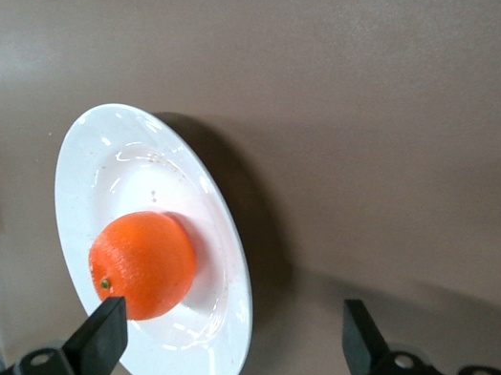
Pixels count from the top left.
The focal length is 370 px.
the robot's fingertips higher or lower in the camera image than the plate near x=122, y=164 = lower
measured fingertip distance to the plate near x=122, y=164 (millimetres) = 174
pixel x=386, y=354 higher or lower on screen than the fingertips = lower
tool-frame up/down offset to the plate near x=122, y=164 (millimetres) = 52 up
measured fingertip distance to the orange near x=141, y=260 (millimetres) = 93
